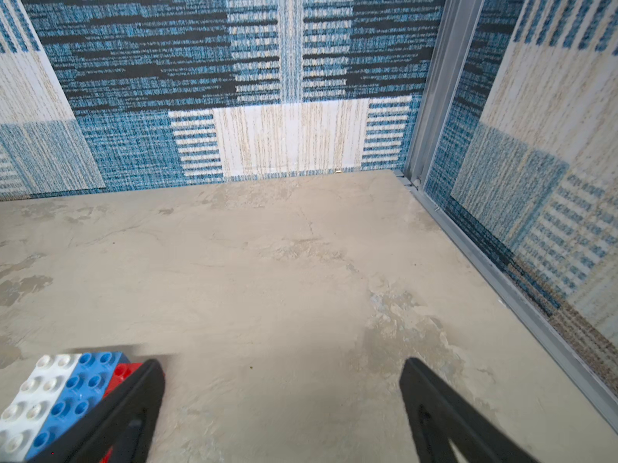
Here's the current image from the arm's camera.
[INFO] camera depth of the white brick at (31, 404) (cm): 16.7
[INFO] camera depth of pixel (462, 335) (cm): 24.9
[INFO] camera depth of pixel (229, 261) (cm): 30.0
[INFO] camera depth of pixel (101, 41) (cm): 32.6
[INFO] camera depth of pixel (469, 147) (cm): 39.5
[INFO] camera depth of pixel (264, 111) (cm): 41.6
